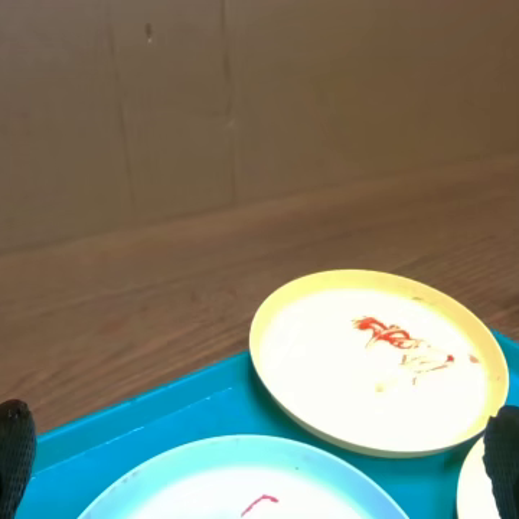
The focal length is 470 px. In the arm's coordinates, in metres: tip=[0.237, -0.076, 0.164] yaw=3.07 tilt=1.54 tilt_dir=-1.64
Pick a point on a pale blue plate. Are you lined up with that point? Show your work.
Pale blue plate: pixel (229, 483)
Spot straight below the gripper: below the image
Error right in the image ≈ -0.020 m
Error up in the image ≈ 0.111 m
Image right, in the arm's axes = (cos(yaw), sin(yaw)) = (cos(3.07), sin(3.07)) = (-0.997, 0.072)
Image up, in the arm's axes = (-sin(yaw), cos(yaw)) = (-0.072, -0.997)
Move = error right × image right + error up × image up = -0.020 × (-0.997, 0.072) + 0.111 × (-0.072, -0.997) = (0.012, -0.112) m
Target = tip + move = (0.237, -0.076) + (0.012, -0.112) = (0.249, -0.188) m
Distance to move = √(0.012² + (-0.112)²) = 0.113 m
Lined up (within 0.02 m)? 0.113 ≥ 0.02, so no
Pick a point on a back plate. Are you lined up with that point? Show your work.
Back plate: pixel (376, 359)
Spot straight below the gripper: below the image
Error right in the image ≈ 0.087 m
Error up in the image ≈ 0.217 m
Image right, in the arm's axes = (cos(yaw), sin(yaw)) = (cos(3.07), sin(3.07)) = (-0.997, 0.072)
Image up, in the arm's axes = (-sin(yaw), cos(yaw)) = (-0.072, -0.997)
Move = error right × image right + error up × image up = 0.087 × (-0.997, 0.072) + 0.217 × (-0.072, -0.997) = (-0.102, -0.210) m
Target = tip + move = (0.237, -0.076) + (-0.102, -0.210) = (0.135, -0.286) m
Distance to move = √((-0.102)² + (-0.210)²) = 0.233 m
Lined up (within 0.02 m)? 0.233 ≥ 0.02, so no
